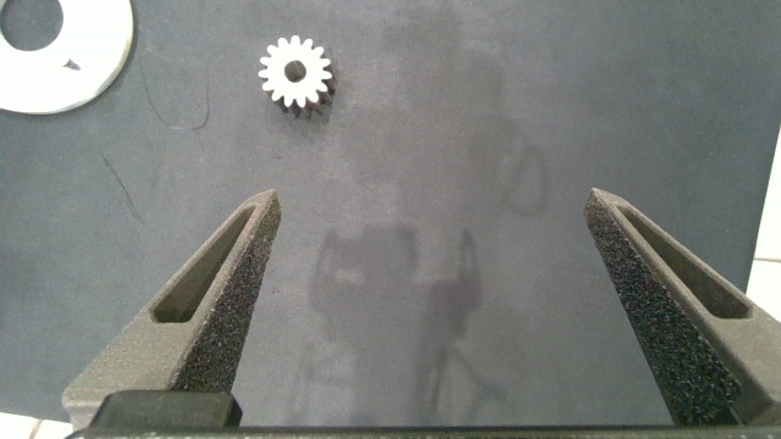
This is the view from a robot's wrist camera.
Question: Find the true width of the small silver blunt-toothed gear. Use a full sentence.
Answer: The true width of the small silver blunt-toothed gear is 4.9 centimeters.

